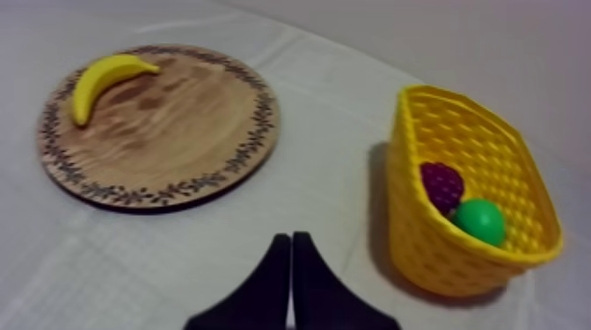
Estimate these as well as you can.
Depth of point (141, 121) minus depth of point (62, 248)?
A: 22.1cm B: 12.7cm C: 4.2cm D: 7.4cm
B
